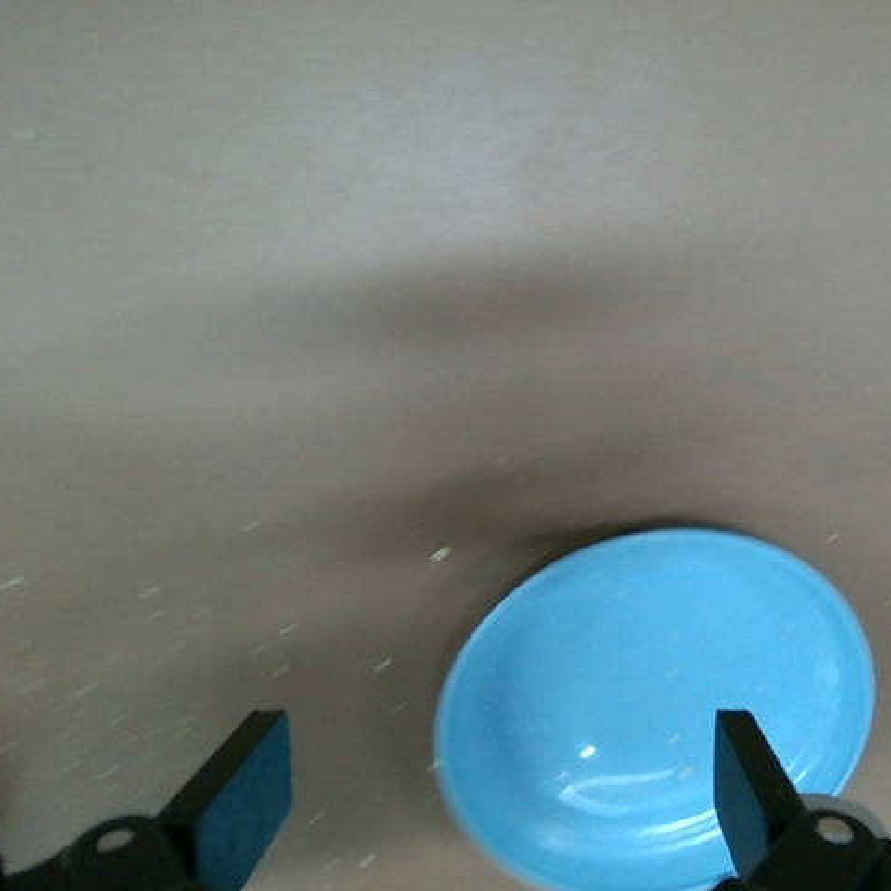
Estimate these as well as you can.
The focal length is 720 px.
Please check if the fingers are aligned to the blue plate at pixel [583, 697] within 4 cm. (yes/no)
No
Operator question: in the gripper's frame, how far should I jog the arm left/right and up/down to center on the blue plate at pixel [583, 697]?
Right by 2.6 cm, down by 6.7 cm
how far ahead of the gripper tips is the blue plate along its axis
~16.7 cm
